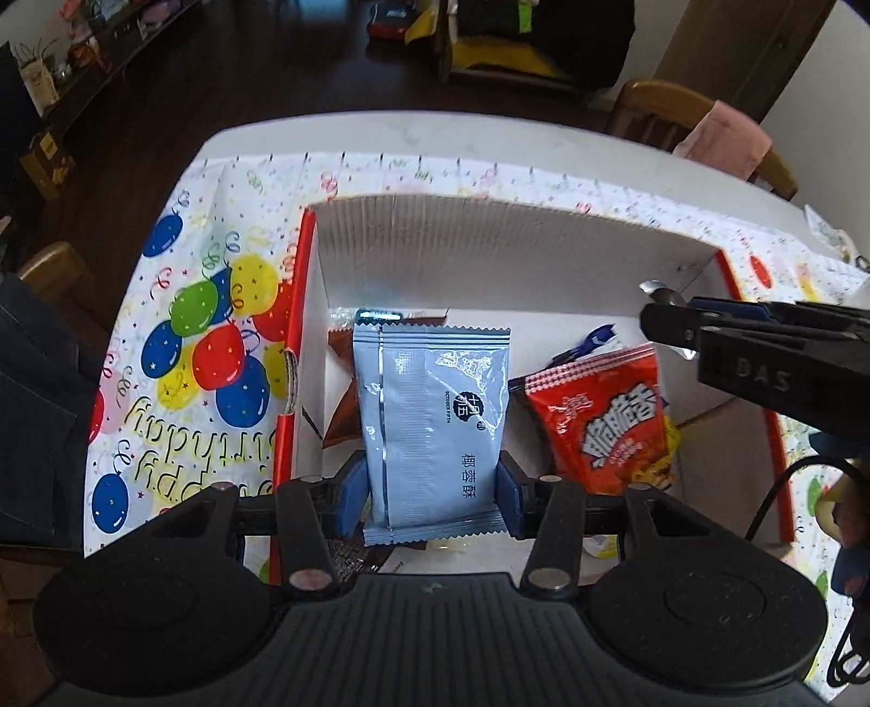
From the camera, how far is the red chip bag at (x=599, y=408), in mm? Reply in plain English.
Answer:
The red chip bag at (x=599, y=408) sits 226 millimetres from the camera.
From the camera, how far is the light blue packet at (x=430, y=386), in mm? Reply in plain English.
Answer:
The light blue packet at (x=430, y=386) sits 144 millimetres from the camera.
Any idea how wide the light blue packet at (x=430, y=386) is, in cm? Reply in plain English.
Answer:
Width-wise, the light blue packet at (x=430, y=386) comes in at 5.0 centimetres.
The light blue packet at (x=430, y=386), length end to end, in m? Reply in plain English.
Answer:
In real life, the light blue packet at (x=430, y=386) is about 0.079 metres long.
